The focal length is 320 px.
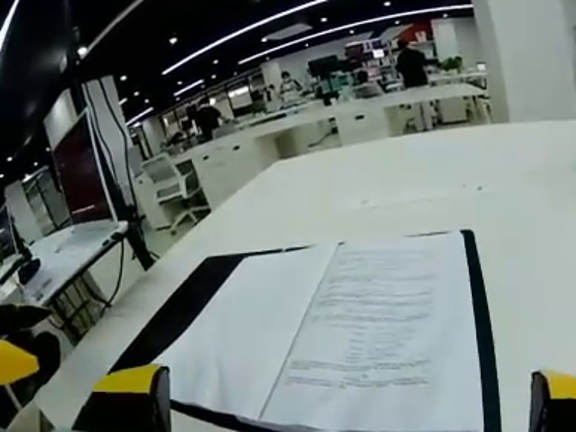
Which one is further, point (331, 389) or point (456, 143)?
point (456, 143)

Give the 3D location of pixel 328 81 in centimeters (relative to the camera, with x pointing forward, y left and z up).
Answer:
(530.9, -64.7, 245.0)

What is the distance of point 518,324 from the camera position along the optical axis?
22.2cm

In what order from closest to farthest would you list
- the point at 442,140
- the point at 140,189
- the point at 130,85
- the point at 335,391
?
the point at 335,391, the point at 442,140, the point at 140,189, the point at 130,85

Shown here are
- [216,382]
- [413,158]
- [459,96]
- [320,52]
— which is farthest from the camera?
[320,52]

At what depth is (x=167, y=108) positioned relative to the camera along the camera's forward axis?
5767mm

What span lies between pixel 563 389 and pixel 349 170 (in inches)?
31.79

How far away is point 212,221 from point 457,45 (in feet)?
21.874

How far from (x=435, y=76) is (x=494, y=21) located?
2.655 metres

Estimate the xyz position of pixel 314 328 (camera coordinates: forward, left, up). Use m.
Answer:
(0.319, -0.026, -0.119)

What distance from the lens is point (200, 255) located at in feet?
2.115

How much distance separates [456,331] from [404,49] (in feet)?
15.261

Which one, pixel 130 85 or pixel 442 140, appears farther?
pixel 130 85

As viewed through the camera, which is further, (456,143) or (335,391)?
(456,143)

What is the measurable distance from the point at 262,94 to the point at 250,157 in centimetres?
367.7

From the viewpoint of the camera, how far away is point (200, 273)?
568mm

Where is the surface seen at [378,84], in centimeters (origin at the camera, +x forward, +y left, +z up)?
(393.2, -117.7, 183.6)

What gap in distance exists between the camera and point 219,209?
36.29 inches

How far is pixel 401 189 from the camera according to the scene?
1.990 ft

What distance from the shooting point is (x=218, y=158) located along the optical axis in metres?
2.879

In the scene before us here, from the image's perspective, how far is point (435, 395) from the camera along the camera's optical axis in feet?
0.623

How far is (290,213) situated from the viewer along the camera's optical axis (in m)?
0.679

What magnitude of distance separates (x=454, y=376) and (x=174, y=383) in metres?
0.298
